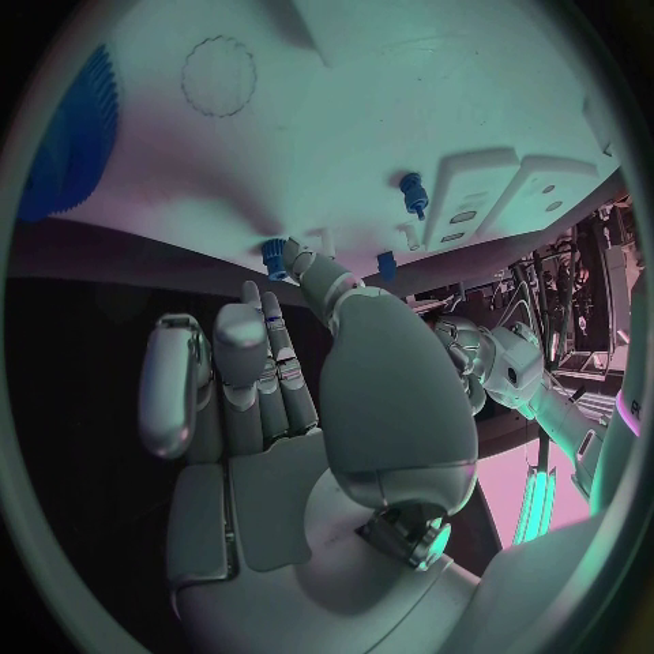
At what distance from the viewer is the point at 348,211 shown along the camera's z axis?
0.114 m

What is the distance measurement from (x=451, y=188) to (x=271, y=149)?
0.342 feet

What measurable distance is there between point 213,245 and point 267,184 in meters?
0.059

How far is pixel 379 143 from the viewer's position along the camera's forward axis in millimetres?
66

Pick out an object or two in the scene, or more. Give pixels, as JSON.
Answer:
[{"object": "small blue peg", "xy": [278, 254]}]

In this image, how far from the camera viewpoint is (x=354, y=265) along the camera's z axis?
0.215 m

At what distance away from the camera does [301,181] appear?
0.082 meters

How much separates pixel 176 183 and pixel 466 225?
21.3 centimetres

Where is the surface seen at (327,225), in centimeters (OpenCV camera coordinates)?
(0.4, -5.8, 12.5)

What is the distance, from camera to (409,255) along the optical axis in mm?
211

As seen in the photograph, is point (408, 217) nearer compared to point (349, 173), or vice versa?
point (349, 173)

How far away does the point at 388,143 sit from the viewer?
66mm

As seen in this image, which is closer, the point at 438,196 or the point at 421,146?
the point at 421,146

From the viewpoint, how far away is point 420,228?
0.486 feet

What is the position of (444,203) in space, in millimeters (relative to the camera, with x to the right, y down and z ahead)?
(85, -68, 100)

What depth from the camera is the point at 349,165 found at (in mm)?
77

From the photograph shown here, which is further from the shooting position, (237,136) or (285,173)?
(285,173)
